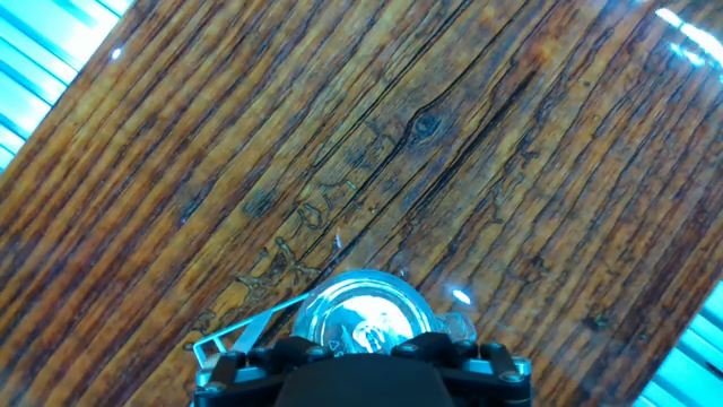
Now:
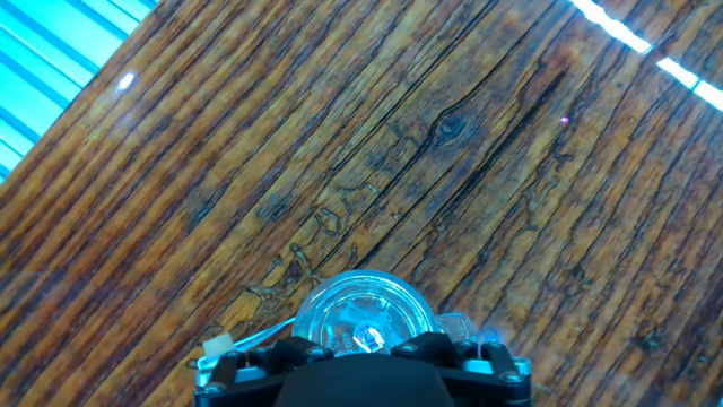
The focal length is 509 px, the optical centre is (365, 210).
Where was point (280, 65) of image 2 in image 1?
[261, 62]
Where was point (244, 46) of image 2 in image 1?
[225, 43]
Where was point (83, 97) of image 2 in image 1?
[68, 95]
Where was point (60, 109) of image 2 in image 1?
[47, 106]
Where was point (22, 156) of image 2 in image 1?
[13, 154]
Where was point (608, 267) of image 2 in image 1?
[564, 256]
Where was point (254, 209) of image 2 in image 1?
[240, 205]
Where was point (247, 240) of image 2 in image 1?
[235, 234]
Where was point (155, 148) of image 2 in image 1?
[142, 146]
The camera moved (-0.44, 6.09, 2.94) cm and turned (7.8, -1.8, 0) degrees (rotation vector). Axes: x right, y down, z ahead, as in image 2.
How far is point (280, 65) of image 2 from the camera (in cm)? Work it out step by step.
Same point in image 1: (261, 62)
Lens distortion: small
Without the rotation = (261, 62) rotated by (-7.8, 1.8, 0) degrees = (280, 135)
Disparity in y = 135 − 65 = 70 px
Pixels from centre = 135 − 210 = -75 px
Depth = (focal length × move down − pixels from centre × move ahead) ÷ disparity = (509 × 6.09 − (-75) × 2.94) ÷ 70 = (3099.81 − (-220.5)) ÷ 70 = 3320.31 ÷ 70 = 47.4 cm
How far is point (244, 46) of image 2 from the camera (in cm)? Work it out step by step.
Same point in image 1: (225, 43)
Lens distortion: small
Without the rotation = (225, 43) rotated by (-7.8, 1.8, 0) degrees = (247, 118)
Disparity in y = 118 − 46 = 72 px
Pixels from centre = 118 − 210 = -92 px
Depth = (focal length × move down − pixels from centre × move ahead) ÷ disparity = (509 × 6.09 − (-92) × 2.94) ÷ 72 = (3099.81 − (-270.48)) ÷ 72 = 3370.29 ÷ 72 = 46.8 cm
